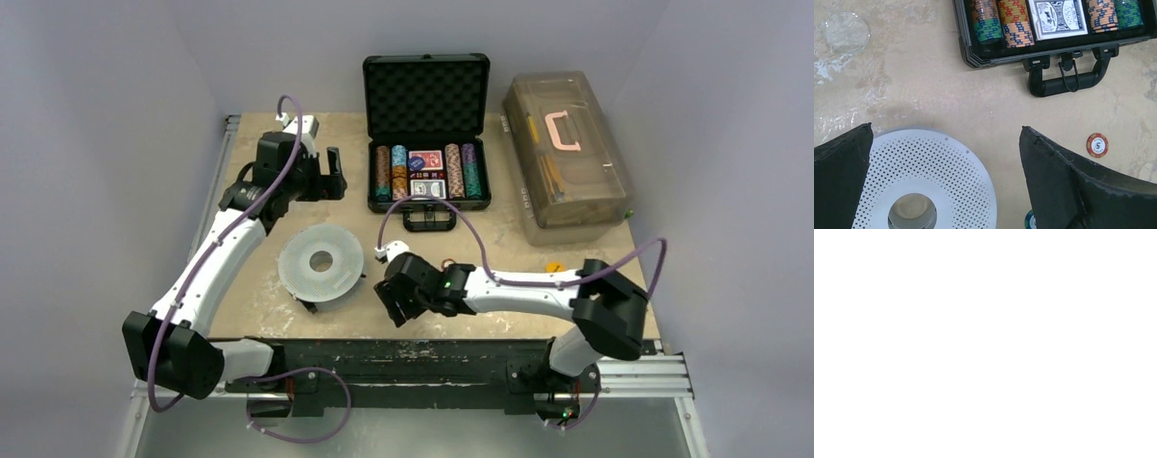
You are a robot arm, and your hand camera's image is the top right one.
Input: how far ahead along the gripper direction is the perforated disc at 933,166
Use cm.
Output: 4.8 cm
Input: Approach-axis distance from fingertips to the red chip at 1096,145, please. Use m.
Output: 0.125 m
